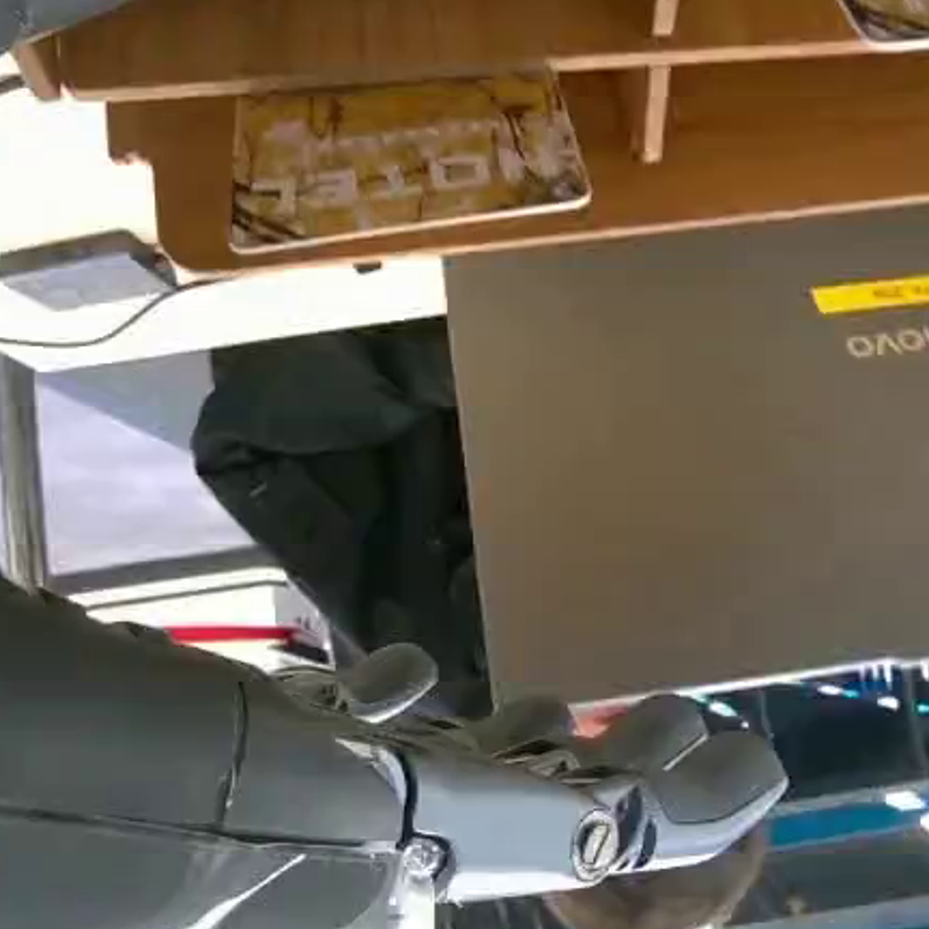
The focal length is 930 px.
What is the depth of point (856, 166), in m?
0.181
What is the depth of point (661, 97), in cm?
16.3
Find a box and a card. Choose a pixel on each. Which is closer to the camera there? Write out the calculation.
Box: pixel (835, 145), depth ≈ 18.2 cm
Card: pixel (409, 158), depth ≈ 14.3 cm
Comparison: 14.3 < 18.2
Answer: card
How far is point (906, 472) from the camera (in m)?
0.320
